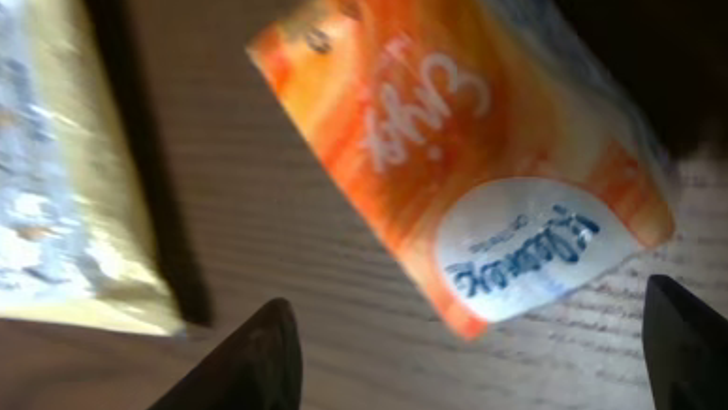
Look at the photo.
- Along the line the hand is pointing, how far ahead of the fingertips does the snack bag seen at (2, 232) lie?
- about 6.4 centimetres
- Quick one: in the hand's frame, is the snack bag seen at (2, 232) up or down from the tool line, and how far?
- down 2.6 centimetres
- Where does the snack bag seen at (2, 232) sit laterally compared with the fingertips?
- left 12.3 centimetres
